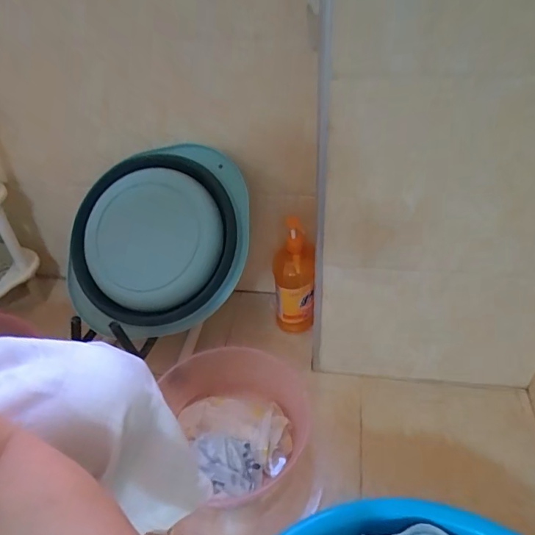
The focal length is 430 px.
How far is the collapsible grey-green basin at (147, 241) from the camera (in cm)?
84.1
